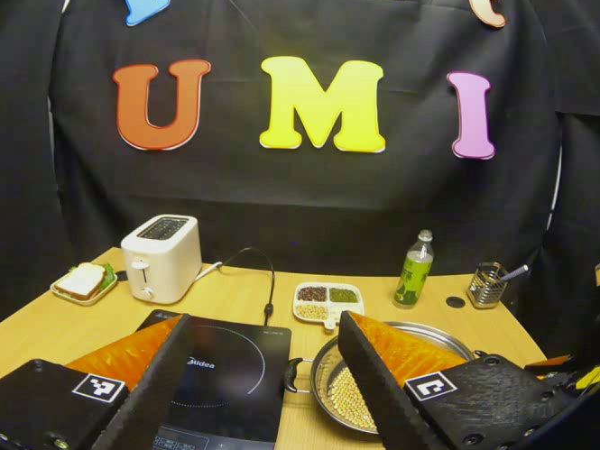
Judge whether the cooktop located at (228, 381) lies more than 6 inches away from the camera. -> yes
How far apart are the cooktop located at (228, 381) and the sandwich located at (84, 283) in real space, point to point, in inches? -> 16.8 inches
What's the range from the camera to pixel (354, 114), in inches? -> 29.2 inches
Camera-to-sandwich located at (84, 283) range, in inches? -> 20.2 inches
